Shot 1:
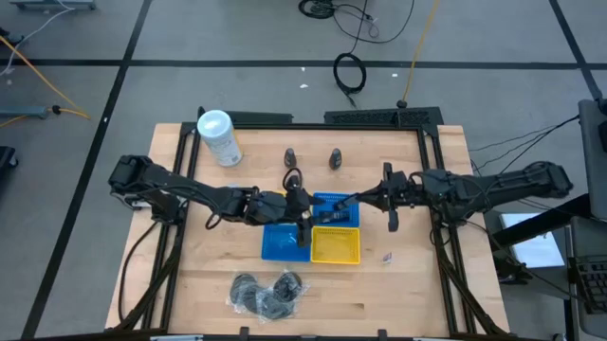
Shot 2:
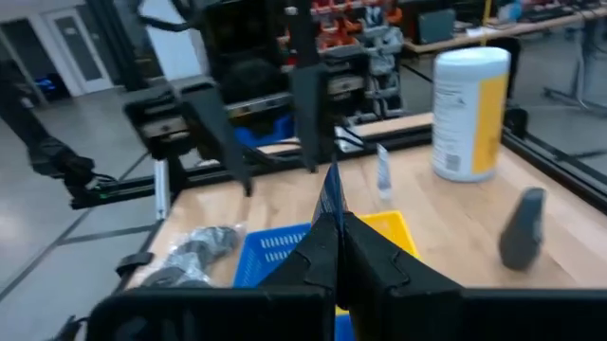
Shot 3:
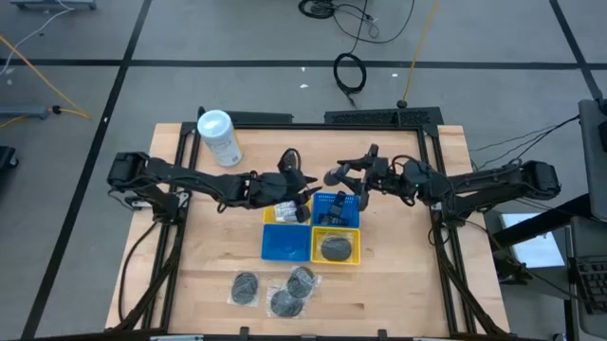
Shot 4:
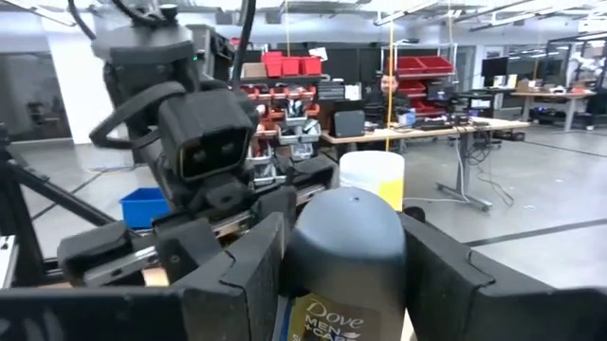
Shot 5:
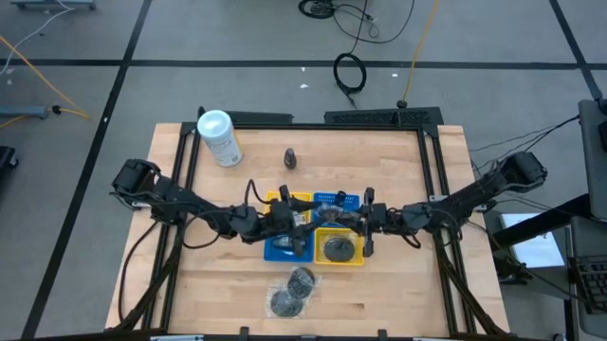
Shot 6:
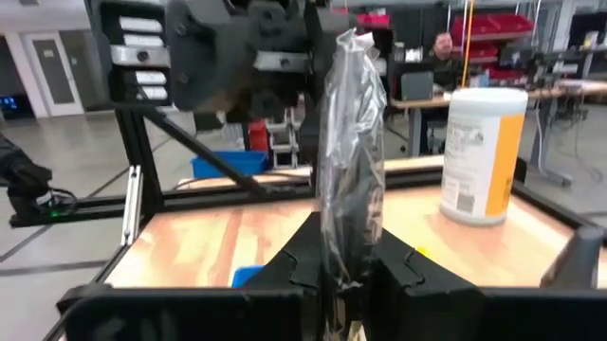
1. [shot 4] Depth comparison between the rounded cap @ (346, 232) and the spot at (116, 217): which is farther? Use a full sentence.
Depth comparison of the rounded cap @ (346, 232) and the spot at (116, 217): the farther is the spot at (116, 217).
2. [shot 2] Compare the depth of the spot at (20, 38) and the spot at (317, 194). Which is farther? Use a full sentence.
Out of the spot at (20, 38) and the spot at (317, 194), the one further from the camera is the spot at (20, 38).
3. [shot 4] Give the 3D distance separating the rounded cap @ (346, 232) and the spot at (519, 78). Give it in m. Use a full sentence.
Going straight from the rounded cap @ (346, 232) to the spot at (519, 78) covers 6.217 meters.
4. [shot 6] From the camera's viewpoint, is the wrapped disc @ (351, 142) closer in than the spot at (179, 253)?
Yes.
